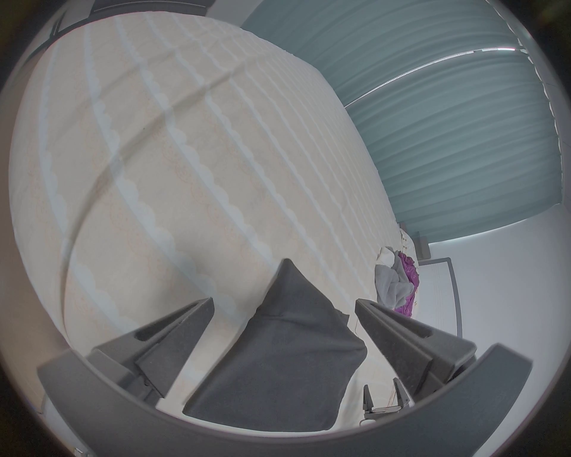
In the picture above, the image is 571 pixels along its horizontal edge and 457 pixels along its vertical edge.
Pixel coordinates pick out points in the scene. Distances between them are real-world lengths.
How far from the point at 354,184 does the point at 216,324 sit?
53.9 cm

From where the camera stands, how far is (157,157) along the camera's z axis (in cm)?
12.0

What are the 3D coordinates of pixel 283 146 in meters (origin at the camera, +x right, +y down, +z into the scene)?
(-0.003, -0.152, 0.265)

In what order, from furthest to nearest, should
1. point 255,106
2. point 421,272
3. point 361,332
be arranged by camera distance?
point 421,272 → point 361,332 → point 255,106

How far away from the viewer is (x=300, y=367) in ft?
0.542

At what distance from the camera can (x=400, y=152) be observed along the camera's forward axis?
3.592ft

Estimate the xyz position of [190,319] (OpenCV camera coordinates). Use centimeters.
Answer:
(-5.1, 4.9, 6.7)

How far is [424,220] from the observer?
1.318 metres

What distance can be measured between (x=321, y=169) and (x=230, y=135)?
0.740 ft

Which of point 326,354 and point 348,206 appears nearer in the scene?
point 326,354

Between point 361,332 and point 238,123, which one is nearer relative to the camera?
point 238,123

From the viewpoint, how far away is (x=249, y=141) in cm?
21.1

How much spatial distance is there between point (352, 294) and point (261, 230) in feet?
0.926

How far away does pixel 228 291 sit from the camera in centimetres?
14.8

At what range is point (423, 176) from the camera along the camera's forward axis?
3.553 feet

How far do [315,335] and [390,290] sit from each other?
1.324 feet

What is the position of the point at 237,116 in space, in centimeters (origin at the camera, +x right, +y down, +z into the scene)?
(-7.5, -17.5, 20.2)

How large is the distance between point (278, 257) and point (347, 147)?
1.928 ft

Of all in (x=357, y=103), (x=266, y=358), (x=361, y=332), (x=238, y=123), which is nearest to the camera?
(x=266, y=358)

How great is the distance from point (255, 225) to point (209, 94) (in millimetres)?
213

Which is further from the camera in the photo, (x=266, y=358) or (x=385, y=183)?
(x=385, y=183)

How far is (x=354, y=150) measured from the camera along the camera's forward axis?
25.56 inches

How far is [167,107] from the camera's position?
12.8cm
